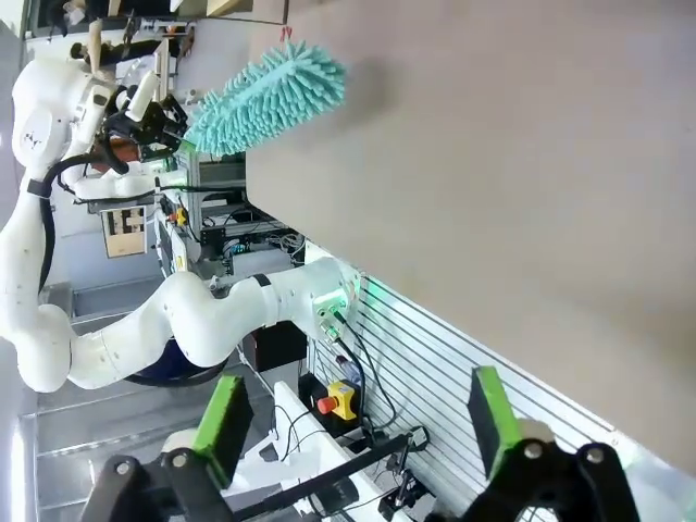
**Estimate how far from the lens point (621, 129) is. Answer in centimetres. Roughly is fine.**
Point (621, 129) sits about 26 centimetres away.

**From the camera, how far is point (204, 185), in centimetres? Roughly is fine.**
200 centimetres or so.

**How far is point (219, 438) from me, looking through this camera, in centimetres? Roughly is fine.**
10 centimetres.

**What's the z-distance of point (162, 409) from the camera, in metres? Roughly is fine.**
About 3.29 metres from the camera.

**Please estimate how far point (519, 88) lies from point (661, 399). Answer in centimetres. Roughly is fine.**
Close to 33 centimetres.

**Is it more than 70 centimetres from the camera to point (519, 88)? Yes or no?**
no

